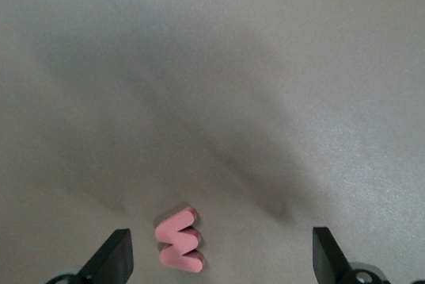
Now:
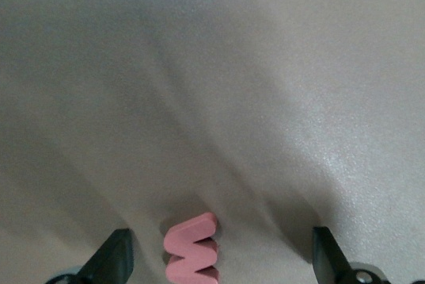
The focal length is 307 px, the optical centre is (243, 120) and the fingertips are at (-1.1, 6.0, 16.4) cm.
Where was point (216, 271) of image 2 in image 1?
[200, 254]
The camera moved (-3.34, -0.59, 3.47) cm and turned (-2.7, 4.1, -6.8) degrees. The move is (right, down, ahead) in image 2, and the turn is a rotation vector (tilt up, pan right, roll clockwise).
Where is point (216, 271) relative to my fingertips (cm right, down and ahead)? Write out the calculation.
In image 1: (200, 254)
Lens distortion: small
Corrected for the turn = (200, 254) rotated by (2.7, -4.1, 6.8) degrees = (164, 232)
Parallax in x = 164 - 216 = -52 px
Pixels from centre = 164 - 243 = -79 px
Depth = (focal length * move right - pixels from centre * move ahead) / parallax = (307 * (-3.34) - (-79) * 3.47) / (-52) = (-1025.38 - (-274.13)) / (-52) = -751.25 / (-52) = 14.4 cm
Right of the camera = (x - centre x) * depth / focal length = (216 - 243) * 14.4 / 307 = -1.3 cm
Down from the camera = (y - centre y) * depth / focal length = (271 - 120) * 14.4 / 307 = 7.1 cm
Offset = (right, down, depth) - fingertips = (-1.3, 7.1, 14.4) - (-1.1, 6.0, 16.4) = (-0.2, 1.1, -2.0) cm
Between the fingers? yes
